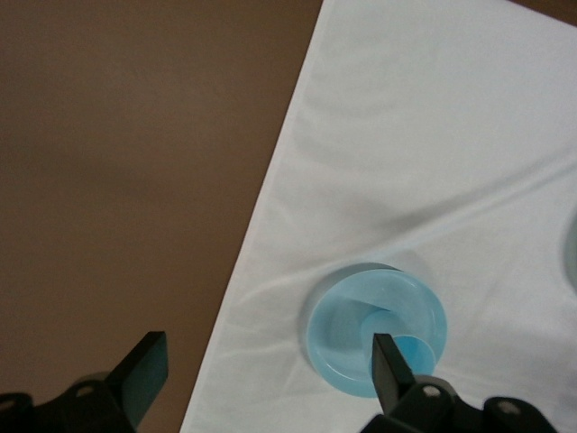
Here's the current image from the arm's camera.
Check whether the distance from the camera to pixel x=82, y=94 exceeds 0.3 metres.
Yes.
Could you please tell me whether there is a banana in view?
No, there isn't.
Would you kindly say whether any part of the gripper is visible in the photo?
Yes, it is.
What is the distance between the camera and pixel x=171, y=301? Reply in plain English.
That's 0.456 metres.
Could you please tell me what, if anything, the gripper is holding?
Nothing, it appears to be empty.
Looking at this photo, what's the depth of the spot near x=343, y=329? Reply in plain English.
Around 0.465 metres.
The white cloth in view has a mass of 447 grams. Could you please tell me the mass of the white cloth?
The white cloth has a mass of 447 grams.
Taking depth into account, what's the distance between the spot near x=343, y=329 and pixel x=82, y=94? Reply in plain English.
0.432 metres
